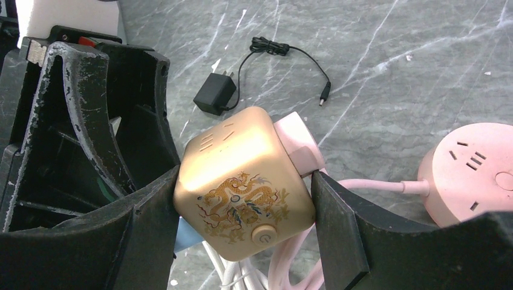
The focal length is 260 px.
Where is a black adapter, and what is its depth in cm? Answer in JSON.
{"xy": [218, 89], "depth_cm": 33.8}
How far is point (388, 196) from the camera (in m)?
0.242
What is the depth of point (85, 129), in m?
0.111
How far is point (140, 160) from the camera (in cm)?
18.2
